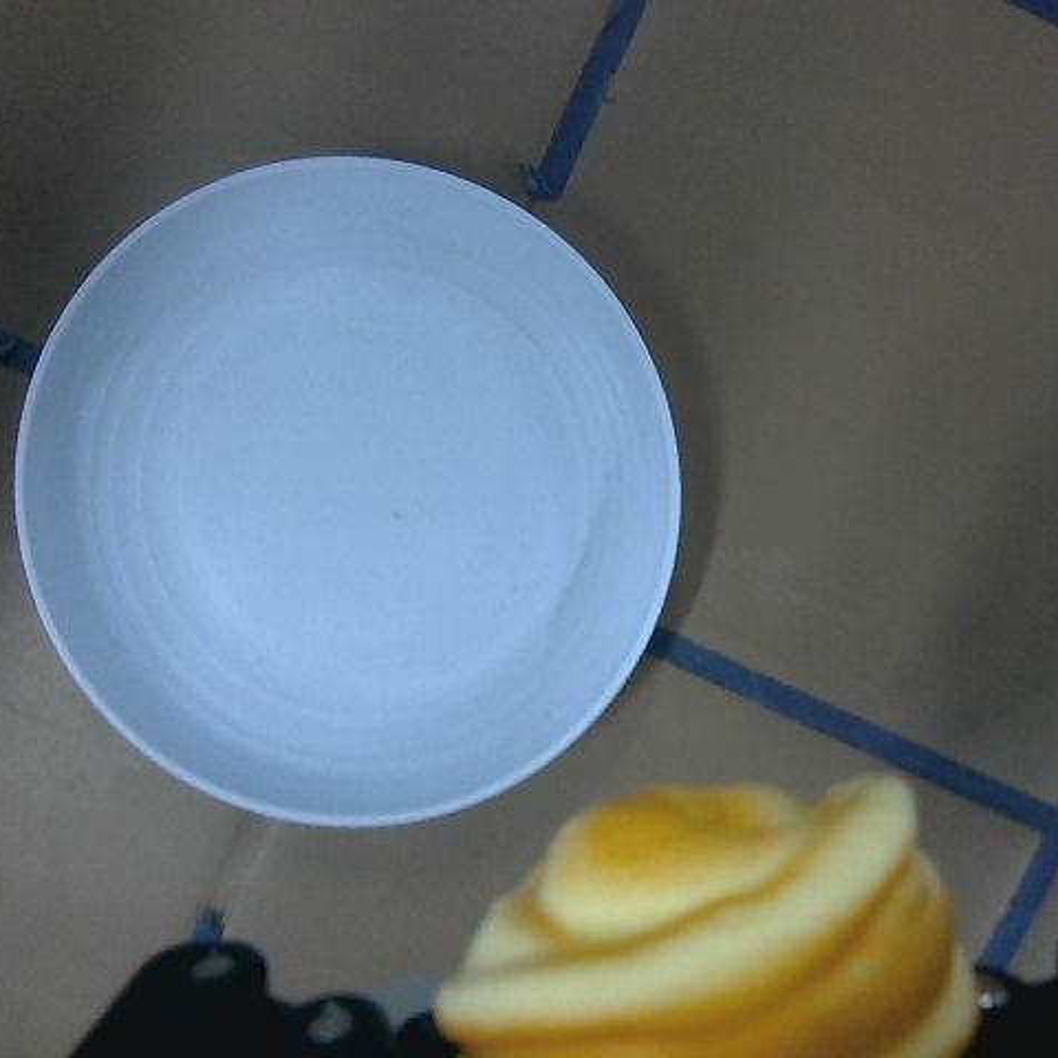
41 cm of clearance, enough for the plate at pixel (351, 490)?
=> Yes
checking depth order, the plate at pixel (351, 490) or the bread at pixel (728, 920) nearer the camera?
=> bread
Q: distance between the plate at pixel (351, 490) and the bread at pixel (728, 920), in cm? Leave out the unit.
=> 23.7
